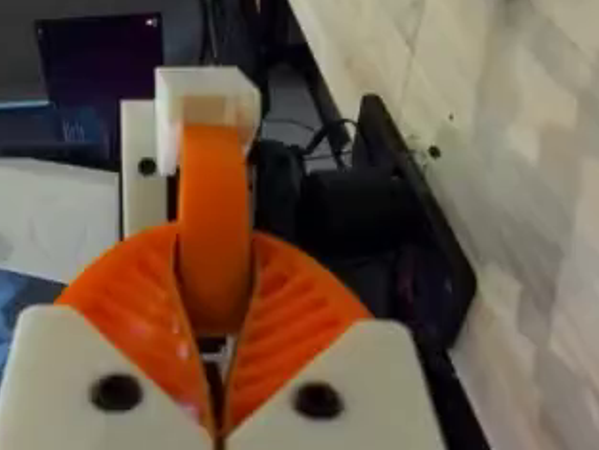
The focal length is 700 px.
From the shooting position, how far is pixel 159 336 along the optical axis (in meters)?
0.157

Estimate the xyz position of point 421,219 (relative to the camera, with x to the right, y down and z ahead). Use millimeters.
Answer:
(77, -4, 464)

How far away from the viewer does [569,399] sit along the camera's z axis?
1.129 feet

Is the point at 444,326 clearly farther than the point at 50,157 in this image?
Yes

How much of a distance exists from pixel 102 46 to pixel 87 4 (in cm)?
118.3

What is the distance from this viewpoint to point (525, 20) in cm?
35.3

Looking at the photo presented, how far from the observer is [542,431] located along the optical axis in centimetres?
36.8

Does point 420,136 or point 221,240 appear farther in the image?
point 420,136

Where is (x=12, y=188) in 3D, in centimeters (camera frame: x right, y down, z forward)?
(-13.9, -1.8, 32.4)

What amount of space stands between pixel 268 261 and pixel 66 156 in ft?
0.700

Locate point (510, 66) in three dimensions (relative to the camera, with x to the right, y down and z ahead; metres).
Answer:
(0.104, -0.080, 0.370)

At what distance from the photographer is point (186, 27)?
3055 mm

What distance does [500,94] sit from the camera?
0.380 metres

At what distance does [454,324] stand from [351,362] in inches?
11.78

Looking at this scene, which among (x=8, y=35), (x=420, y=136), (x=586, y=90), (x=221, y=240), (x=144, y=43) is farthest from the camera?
(x=8, y=35)

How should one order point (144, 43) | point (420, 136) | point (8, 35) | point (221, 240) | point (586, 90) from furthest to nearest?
point (8, 35) > point (144, 43) > point (420, 136) > point (586, 90) > point (221, 240)

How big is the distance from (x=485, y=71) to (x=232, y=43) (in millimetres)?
693

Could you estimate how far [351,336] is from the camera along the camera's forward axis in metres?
0.160

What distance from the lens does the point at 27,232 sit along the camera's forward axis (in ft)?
1.075

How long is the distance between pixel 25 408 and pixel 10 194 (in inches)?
8.77

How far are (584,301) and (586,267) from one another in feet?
0.051

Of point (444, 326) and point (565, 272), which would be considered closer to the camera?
point (565, 272)

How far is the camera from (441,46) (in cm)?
44.2
